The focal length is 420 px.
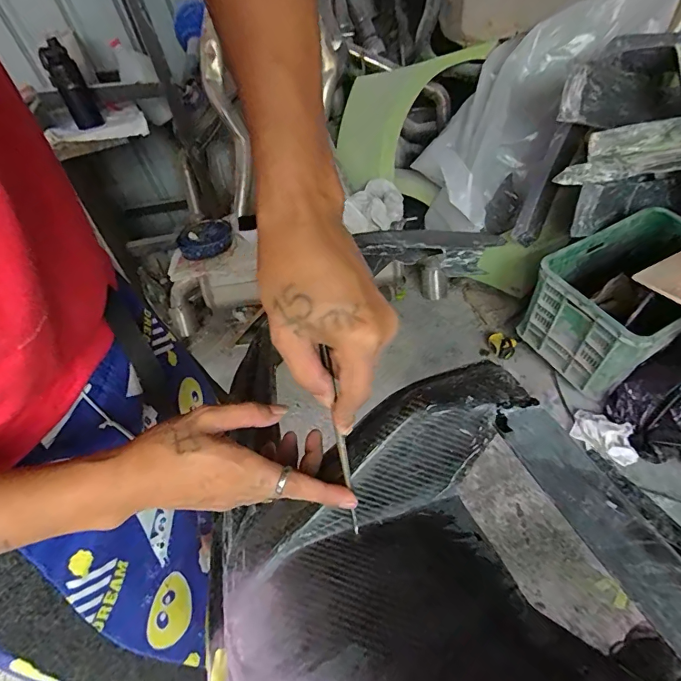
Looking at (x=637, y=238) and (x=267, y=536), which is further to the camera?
(x=637, y=238)

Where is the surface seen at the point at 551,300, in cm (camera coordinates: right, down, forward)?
(61.7, -11.6, 122.1)

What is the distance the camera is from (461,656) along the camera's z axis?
25.2 cm

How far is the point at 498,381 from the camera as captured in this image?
1.178ft

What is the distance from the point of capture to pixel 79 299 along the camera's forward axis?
338 mm

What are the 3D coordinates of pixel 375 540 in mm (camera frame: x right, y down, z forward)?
(27, 152, 318)

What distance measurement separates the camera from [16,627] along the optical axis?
0.352 metres

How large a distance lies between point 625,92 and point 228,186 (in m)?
1.678

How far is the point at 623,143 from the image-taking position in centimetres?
117.3

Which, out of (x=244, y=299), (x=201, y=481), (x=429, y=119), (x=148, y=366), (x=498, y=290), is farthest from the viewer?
(x=429, y=119)

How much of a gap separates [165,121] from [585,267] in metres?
1.800

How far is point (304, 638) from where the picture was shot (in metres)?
0.273

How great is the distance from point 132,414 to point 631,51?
1758 mm

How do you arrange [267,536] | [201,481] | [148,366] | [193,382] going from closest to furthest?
[201,481], [267,536], [148,366], [193,382]

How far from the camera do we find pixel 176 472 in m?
0.294

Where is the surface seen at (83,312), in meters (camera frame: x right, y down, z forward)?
(-0.216, -0.023, 0.351)

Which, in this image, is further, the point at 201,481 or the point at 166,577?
the point at 166,577

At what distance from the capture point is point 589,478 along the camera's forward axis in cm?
29.2

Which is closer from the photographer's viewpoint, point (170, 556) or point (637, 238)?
point (170, 556)

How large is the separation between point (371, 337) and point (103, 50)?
2299 mm

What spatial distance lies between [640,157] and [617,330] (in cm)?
50.0

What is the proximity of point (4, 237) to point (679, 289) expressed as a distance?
117.9 centimetres

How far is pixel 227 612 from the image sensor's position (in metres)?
0.314
